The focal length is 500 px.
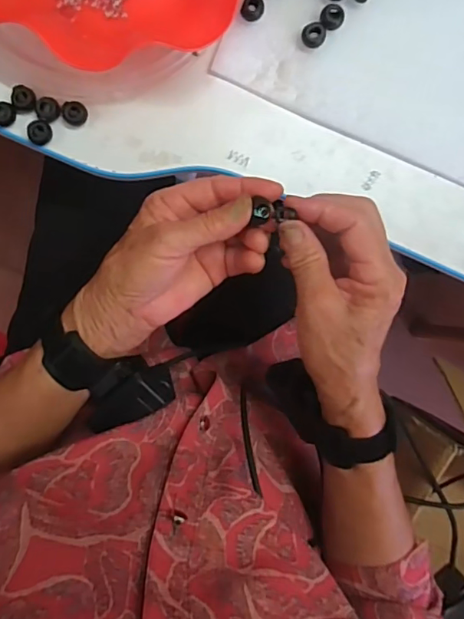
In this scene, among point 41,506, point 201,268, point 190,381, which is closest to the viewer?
point 41,506

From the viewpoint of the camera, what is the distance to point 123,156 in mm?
379

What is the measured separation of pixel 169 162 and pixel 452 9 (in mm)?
253

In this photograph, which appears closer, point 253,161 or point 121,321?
point 121,321

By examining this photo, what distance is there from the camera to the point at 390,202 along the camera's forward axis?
1.342ft

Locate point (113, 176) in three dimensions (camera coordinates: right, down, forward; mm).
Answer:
(-93, -105, 382)

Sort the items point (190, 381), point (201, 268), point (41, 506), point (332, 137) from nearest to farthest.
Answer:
point (41, 506), point (201, 268), point (332, 137), point (190, 381)

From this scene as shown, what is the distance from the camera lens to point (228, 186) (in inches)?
12.93

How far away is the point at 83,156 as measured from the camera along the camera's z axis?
0.377 metres

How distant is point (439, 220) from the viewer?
0.417 meters

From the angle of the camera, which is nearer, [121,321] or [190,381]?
[121,321]

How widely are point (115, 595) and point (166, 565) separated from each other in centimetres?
4.2

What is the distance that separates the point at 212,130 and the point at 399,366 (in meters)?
0.905

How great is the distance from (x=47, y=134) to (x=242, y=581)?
0.331 m

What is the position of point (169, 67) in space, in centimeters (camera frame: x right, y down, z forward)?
(-4.8, -18.6, 37.1)

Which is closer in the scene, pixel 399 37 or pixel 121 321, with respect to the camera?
pixel 121 321

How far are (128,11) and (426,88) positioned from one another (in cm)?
24.1

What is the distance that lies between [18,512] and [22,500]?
11mm

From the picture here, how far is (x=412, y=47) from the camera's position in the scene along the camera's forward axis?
38.9cm

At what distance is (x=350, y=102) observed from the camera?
38.4cm

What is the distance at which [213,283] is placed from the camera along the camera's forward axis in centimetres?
36.1

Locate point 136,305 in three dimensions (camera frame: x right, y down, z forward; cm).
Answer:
(-6.4, -0.3, 33.1)

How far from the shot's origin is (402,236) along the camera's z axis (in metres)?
0.416
